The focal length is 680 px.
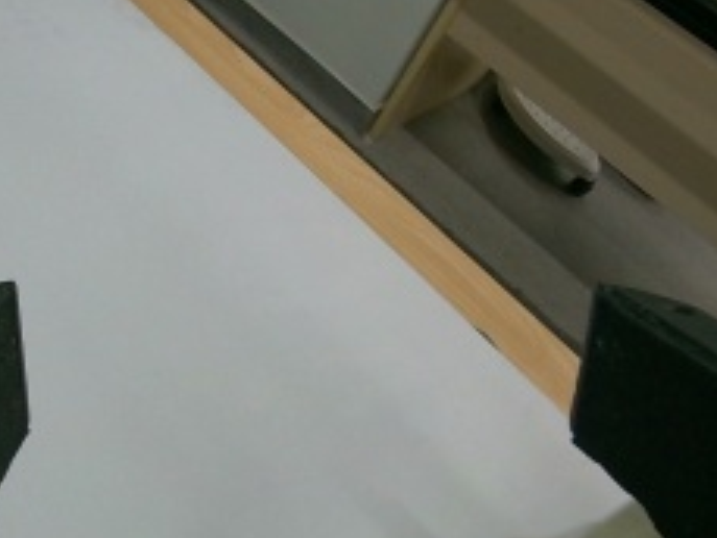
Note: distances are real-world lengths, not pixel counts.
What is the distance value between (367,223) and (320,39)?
4.038 ft

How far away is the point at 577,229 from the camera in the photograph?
1.857m

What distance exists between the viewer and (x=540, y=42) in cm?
144.1

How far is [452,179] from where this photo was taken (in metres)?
1.759

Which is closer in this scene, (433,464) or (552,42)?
(433,464)

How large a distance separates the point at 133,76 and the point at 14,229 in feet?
0.632

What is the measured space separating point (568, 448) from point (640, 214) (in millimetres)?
1712

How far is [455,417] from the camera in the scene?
0.455 meters

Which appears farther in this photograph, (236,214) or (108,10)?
(108,10)

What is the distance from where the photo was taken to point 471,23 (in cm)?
150.0

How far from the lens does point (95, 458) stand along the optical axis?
325 mm

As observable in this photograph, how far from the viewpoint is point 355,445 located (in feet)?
1.327

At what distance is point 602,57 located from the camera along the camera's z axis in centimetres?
139.3

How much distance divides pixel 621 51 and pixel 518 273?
0.508 meters

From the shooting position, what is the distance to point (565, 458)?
47.8 centimetres

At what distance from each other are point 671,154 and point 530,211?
1.491ft

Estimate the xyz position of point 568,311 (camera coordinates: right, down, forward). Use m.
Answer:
(0.459, 0.096, 1.627)

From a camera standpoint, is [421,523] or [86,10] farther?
[86,10]

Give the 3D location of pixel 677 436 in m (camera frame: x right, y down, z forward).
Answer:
(0.036, 0.019, 0.085)

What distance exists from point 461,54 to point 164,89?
52.92 inches

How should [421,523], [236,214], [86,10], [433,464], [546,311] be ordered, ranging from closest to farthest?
[421,523], [433,464], [236,214], [86,10], [546,311]

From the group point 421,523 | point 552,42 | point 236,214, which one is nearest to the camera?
point 421,523

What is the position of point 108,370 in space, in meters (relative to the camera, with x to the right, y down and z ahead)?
(-0.138, 0.056, 0.358)
